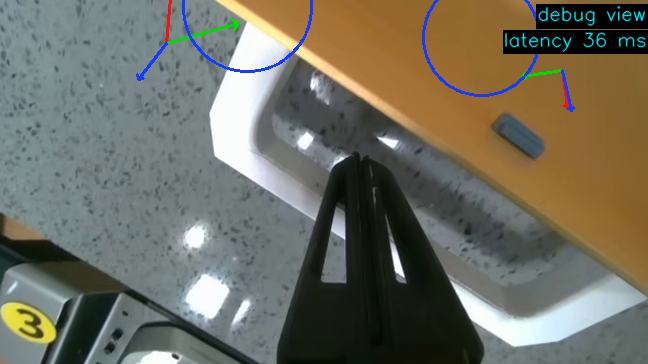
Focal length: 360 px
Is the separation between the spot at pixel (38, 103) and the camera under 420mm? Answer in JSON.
{"answer": true}

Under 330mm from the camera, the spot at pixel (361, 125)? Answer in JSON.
{"answer": true}

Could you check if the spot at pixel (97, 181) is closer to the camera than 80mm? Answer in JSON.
{"answer": false}

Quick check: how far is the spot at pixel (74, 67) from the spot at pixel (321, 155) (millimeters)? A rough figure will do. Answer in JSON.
{"answer_mm": 116}

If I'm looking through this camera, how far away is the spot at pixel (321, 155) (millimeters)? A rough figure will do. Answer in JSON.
{"answer_mm": 153}

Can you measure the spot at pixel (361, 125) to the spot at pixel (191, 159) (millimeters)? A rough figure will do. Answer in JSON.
{"answer_mm": 82}

